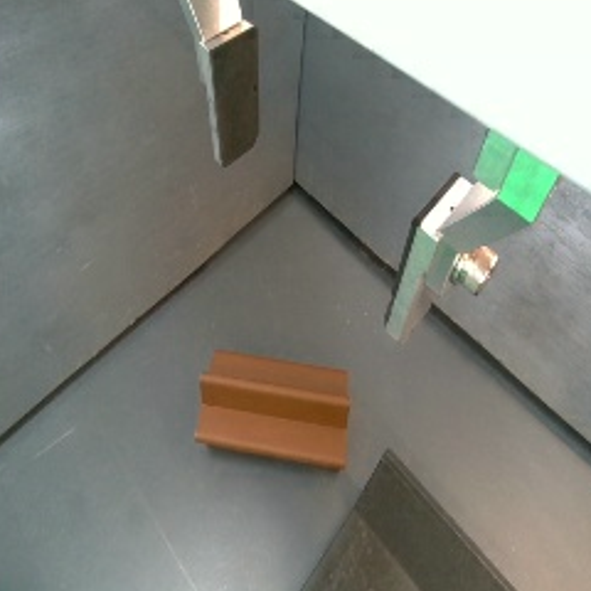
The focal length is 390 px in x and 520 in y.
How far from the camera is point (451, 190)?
115mm

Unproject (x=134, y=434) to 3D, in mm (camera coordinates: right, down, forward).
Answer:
(-123, 79, 289)

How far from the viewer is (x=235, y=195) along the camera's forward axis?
1.220 ft

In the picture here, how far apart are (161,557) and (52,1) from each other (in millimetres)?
314

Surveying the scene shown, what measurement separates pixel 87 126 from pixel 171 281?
11.4cm

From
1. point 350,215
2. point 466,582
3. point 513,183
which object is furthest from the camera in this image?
point 350,215

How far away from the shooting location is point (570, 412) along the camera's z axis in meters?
0.291

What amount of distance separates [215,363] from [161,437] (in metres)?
0.062

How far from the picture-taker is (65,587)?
0.792ft

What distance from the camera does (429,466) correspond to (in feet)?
0.931

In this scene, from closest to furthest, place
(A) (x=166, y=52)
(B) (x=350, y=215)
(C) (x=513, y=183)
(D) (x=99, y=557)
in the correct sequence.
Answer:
1. (C) (x=513, y=183)
2. (D) (x=99, y=557)
3. (A) (x=166, y=52)
4. (B) (x=350, y=215)

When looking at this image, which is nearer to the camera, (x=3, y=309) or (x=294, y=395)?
(x=294, y=395)

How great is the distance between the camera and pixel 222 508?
0.874 feet

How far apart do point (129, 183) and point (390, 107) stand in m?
0.238

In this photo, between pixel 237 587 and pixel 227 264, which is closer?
pixel 237 587

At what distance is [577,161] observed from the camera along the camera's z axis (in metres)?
0.062

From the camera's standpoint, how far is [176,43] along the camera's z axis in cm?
33.4

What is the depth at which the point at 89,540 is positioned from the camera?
0.834 feet

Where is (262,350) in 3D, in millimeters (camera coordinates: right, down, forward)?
(-28, 35, 325)

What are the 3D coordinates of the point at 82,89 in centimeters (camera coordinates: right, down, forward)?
(-16.7, -12.1, 29.7)

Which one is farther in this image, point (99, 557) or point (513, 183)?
point (99, 557)

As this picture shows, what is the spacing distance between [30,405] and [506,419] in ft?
1.203

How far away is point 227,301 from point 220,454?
10.5cm
